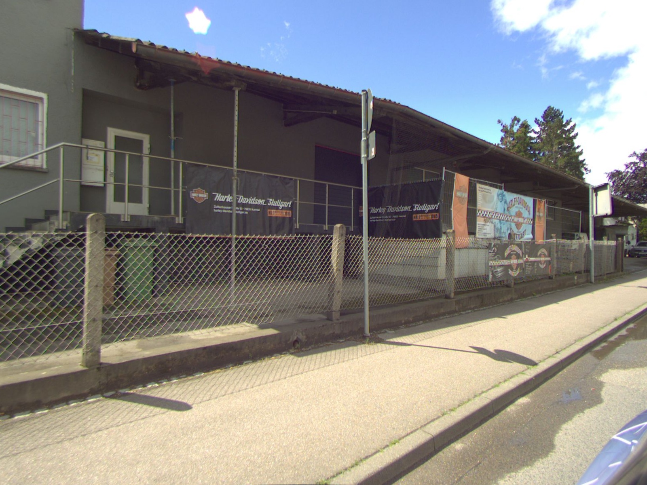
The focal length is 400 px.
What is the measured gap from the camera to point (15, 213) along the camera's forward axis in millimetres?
7048

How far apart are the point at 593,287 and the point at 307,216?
8.63 metres

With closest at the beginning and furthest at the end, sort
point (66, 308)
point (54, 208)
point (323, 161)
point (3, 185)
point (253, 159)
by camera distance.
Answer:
point (66, 308) → point (3, 185) → point (54, 208) → point (253, 159) → point (323, 161)

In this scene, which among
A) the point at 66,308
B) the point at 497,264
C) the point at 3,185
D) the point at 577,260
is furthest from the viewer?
the point at 577,260

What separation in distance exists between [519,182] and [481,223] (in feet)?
48.2

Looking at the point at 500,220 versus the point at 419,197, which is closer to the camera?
the point at 419,197

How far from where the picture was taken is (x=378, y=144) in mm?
5144

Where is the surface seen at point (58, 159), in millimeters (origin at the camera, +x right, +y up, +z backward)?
(-5141, 1549, -7520)

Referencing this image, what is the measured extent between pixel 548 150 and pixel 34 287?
8735 centimetres

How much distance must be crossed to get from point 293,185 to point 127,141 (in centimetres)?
468

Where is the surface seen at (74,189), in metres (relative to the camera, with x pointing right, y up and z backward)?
(-4.95, 1.02, -7.74)

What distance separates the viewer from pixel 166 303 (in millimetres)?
6735

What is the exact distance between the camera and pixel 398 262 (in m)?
10.4

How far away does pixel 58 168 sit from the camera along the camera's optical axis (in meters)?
7.52

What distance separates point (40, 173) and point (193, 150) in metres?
3.24

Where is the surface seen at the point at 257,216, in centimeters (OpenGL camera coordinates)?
(-146, 55, -879)

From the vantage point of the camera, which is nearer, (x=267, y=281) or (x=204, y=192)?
(x=204, y=192)

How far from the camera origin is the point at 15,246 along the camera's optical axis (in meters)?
5.78

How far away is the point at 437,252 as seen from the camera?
9614mm

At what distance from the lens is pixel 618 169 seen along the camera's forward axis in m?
69.5

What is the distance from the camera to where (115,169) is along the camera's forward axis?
10.1 meters

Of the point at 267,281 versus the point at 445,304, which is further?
the point at 267,281

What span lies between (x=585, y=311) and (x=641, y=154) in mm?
75958
